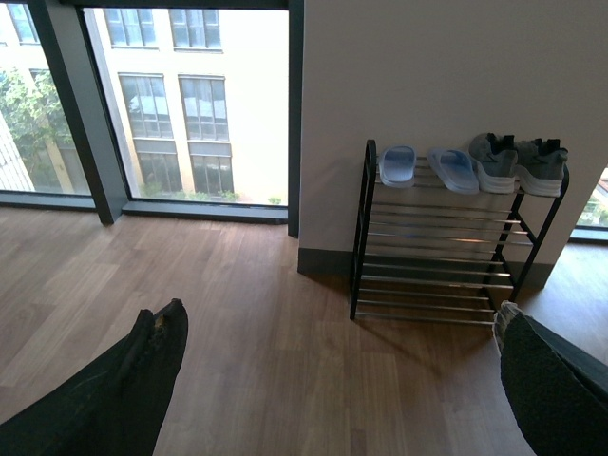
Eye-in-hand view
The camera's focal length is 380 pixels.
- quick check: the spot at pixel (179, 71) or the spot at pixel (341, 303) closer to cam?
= spot at pixel (341, 303)
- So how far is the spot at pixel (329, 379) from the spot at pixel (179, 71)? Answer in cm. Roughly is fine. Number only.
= 125
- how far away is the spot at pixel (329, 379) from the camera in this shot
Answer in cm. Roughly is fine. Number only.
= 94
